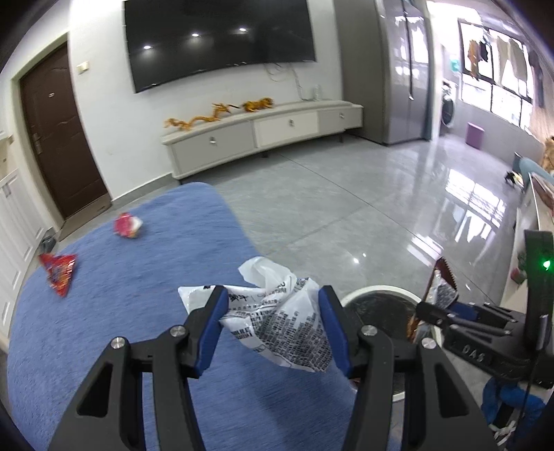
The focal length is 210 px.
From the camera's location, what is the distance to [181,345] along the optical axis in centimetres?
6.7

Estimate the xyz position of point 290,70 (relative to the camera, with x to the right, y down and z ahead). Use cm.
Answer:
(14.6, -144.4, 148.0)

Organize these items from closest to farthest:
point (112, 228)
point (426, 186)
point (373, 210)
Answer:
point (112, 228) < point (373, 210) < point (426, 186)

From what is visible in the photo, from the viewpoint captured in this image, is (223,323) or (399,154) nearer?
(223,323)

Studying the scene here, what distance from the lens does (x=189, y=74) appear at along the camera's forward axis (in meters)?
1.118

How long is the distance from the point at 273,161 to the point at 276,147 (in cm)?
31.4

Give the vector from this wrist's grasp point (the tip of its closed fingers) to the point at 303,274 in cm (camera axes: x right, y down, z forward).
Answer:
(10.7, 11.7, 64.2)

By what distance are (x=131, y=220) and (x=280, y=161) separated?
145.2cm

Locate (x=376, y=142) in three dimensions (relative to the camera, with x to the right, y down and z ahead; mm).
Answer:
(1030, -917, 1835)

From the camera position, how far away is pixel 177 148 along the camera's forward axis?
1207 millimetres

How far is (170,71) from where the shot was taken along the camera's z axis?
1.030 metres

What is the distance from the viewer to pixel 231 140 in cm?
137.1

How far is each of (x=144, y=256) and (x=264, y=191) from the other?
1060mm

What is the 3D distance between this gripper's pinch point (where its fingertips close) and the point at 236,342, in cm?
7.1

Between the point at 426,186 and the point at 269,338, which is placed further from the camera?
the point at 426,186

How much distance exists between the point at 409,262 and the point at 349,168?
89.3 cm

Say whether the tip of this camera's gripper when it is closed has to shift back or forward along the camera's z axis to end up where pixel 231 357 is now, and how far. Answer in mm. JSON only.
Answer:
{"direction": "forward", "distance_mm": 19}

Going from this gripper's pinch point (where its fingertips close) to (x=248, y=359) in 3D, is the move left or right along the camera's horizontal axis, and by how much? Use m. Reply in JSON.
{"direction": "left", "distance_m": 0.020}

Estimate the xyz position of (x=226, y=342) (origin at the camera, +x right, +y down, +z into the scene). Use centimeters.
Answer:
(-4.0, 9.2, 16.1)

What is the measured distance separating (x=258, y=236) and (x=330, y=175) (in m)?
0.711

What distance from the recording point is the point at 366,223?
94.9 cm

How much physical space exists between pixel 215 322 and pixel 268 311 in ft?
0.087

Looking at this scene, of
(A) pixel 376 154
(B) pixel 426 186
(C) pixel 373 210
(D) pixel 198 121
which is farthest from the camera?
(A) pixel 376 154

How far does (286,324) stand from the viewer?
0.099 metres

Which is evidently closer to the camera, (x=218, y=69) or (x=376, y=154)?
(x=218, y=69)

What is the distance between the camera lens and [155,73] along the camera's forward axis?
97.9cm

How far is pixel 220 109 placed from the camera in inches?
52.96
